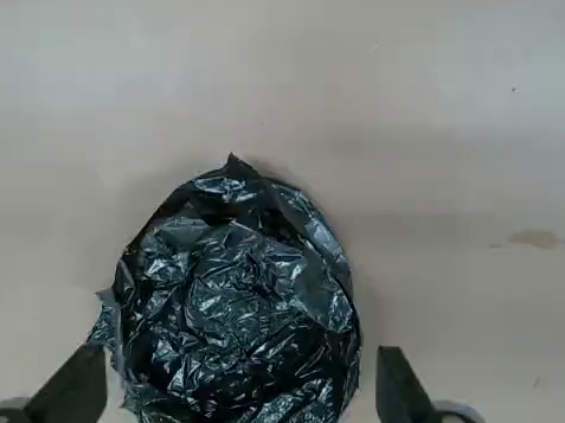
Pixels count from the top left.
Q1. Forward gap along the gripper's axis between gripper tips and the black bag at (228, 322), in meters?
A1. 0.413 m.

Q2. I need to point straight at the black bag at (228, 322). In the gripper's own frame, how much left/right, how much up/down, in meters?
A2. Left: 0.051 m, down: 0.154 m.

